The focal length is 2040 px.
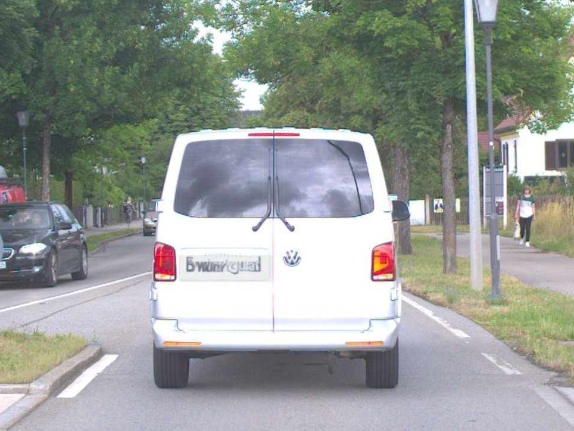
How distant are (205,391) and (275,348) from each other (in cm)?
138

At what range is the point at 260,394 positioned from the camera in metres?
15.3

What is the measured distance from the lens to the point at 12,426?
12930mm

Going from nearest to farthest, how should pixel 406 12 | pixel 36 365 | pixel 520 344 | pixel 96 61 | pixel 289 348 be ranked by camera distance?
1. pixel 289 348
2. pixel 36 365
3. pixel 520 344
4. pixel 406 12
5. pixel 96 61

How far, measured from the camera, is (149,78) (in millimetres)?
58682

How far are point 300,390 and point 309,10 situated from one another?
29.6m

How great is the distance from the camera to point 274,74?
4636 cm

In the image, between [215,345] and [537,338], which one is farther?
[537,338]

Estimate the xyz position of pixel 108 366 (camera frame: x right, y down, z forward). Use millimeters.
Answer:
(-1538, 1287, 17545)

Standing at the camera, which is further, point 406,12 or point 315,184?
point 406,12

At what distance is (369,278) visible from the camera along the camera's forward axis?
14.4 m

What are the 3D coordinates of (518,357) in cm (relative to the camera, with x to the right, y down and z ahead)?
(211, 129, 1861)

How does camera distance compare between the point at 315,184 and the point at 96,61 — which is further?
the point at 96,61

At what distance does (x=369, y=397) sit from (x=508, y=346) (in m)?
5.26

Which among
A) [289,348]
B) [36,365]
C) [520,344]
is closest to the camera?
[289,348]

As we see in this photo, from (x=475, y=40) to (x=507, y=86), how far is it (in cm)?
354

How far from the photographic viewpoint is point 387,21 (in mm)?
33157

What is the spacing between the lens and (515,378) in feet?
54.2

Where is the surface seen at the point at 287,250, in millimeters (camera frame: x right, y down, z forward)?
(4, 245, 14459)

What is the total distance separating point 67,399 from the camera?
49.0 feet

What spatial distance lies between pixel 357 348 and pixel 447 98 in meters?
20.3

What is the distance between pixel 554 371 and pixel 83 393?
4169mm

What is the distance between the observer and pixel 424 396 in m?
15.2
